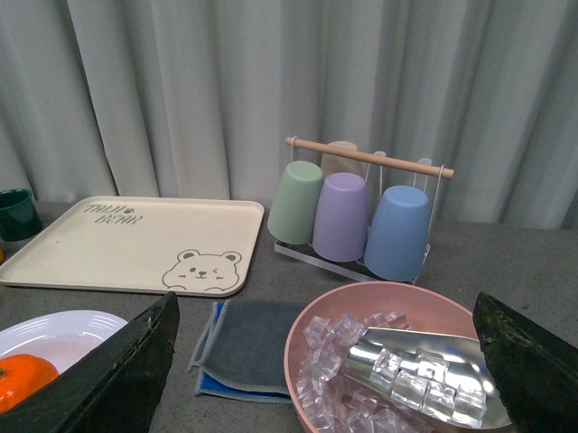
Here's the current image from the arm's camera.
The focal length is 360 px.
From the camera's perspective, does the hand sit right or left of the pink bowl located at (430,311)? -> left
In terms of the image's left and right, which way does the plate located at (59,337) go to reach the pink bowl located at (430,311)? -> right
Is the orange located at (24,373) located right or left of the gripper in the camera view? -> left
